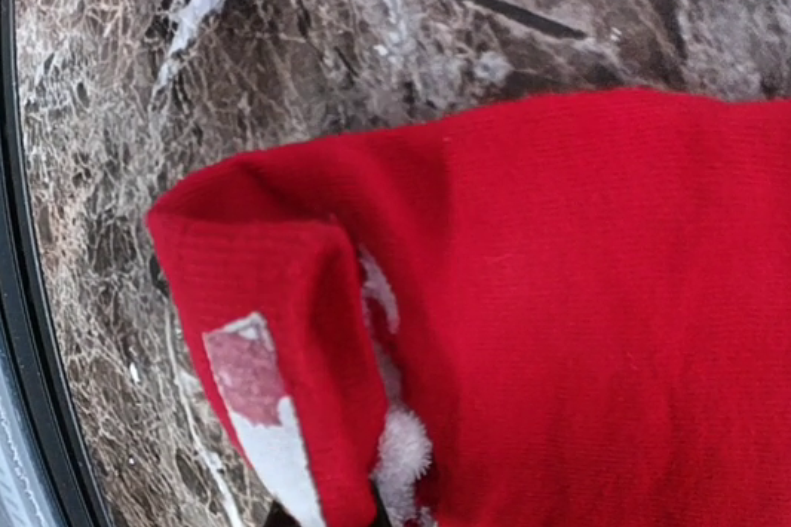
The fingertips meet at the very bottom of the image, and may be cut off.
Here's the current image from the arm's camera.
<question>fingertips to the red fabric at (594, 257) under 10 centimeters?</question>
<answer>yes</answer>
